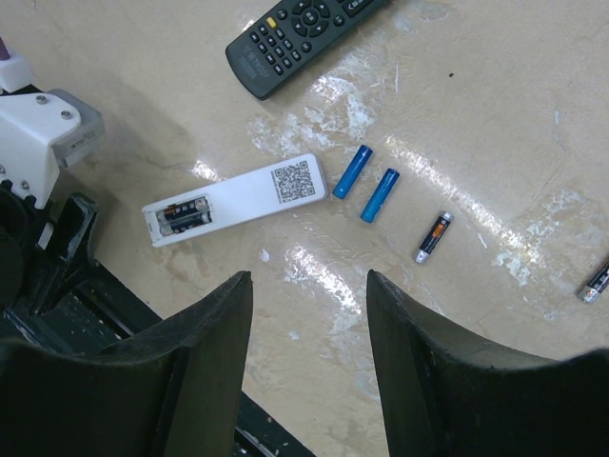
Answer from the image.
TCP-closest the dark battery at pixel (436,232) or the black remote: The dark battery
